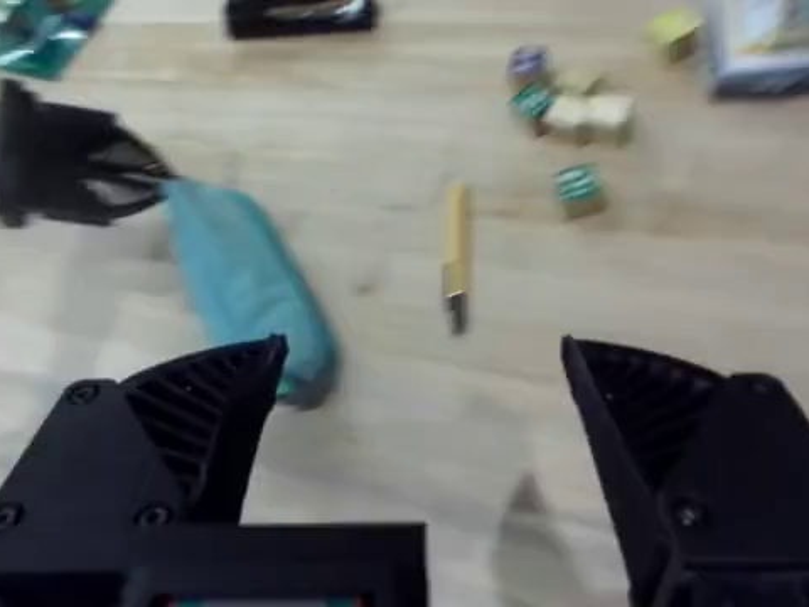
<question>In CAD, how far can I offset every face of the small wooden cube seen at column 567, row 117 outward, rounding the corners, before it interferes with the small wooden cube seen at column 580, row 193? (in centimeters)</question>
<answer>4.2</answer>
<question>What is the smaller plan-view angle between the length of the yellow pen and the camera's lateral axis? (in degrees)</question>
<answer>86</answer>
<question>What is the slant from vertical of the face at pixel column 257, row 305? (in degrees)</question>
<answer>34</answer>
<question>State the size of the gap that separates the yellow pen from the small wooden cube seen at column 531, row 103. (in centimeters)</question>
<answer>7.3</answer>
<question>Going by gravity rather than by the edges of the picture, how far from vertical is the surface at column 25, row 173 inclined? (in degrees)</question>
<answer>3</answer>
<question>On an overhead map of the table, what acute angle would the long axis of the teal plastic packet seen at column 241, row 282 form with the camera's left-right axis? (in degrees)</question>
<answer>59</answer>
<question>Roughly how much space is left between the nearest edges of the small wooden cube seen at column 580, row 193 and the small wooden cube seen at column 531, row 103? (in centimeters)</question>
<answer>6.1</answer>
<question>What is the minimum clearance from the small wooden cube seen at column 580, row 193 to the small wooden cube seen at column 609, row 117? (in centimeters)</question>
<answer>4.2</answer>
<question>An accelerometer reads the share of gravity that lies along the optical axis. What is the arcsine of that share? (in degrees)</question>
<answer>61</answer>
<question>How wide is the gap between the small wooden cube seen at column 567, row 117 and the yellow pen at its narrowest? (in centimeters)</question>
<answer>8.2</answer>
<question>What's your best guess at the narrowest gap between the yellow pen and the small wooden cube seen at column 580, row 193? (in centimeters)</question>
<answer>7.8</answer>
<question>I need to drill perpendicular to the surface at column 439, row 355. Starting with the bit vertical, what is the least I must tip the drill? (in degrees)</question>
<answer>0</answer>
